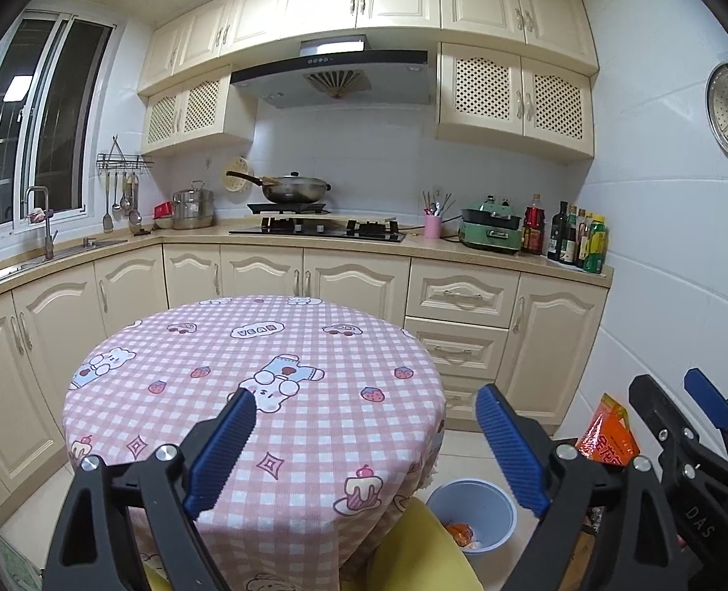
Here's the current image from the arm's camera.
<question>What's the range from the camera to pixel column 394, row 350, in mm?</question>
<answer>Roughly 459 millimetres.</answer>
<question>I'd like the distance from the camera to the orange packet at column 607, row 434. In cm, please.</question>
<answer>Roughly 67.4 centimetres.</answer>
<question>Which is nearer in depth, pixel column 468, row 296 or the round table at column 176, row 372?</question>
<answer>The round table at column 176, row 372.</answer>
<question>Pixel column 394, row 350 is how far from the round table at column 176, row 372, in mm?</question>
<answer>Roughly 325 millimetres.</answer>
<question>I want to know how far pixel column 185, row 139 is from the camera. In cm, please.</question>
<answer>Roughly 136.9 centimetres.</answer>
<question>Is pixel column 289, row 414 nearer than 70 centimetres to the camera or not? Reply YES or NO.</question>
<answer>YES.</answer>
